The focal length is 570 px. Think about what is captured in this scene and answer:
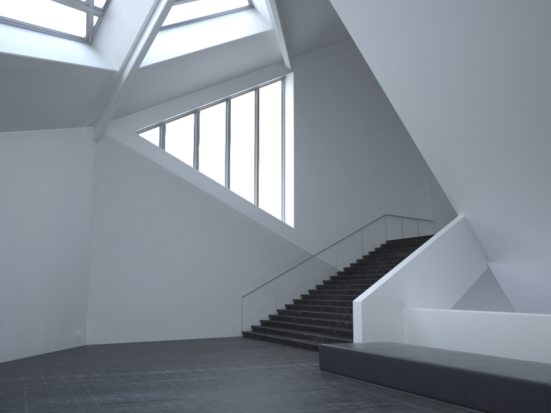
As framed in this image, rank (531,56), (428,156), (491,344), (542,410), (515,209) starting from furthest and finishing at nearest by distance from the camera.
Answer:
(428,156) → (515,209) → (491,344) → (531,56) → (542,410)

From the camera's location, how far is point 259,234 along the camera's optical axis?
19.6 m

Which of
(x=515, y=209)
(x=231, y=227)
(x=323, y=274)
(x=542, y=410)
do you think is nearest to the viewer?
(x=542, y=410)

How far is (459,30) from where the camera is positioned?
11004 mm

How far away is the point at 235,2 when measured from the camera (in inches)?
702

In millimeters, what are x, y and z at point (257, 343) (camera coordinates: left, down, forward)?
(522, 3857, 16131)

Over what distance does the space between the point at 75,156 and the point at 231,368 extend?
7319 millimetres

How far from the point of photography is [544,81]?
1051 cm

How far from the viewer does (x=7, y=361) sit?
38.0ft

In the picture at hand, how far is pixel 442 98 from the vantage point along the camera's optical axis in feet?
43.1

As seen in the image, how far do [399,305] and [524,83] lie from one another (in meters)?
5.79

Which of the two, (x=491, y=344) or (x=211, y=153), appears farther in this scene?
(x=211, y=153)

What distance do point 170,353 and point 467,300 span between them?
14887 millimetres

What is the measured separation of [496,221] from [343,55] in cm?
1044

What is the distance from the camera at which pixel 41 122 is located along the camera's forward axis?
1300 centimetres

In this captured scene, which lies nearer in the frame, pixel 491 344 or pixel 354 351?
pixel 354 351

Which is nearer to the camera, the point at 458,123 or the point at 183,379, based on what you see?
the point at 183,379

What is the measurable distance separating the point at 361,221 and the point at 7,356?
48.4 feet

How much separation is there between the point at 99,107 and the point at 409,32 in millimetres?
8187

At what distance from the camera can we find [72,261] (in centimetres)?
1456

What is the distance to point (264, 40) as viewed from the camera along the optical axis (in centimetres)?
1875

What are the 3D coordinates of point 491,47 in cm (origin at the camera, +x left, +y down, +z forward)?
(-398, -293, 1075)

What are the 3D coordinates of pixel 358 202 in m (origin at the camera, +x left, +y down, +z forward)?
(-3.33, -0.17, 23.12)
